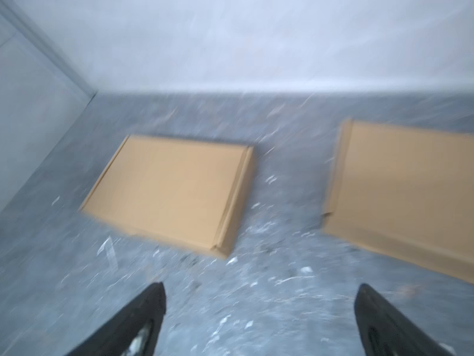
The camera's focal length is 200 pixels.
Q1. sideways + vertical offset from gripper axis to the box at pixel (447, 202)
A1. right 8.8 in / down 1.7 in

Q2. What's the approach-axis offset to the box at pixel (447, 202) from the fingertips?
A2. 5.3 in

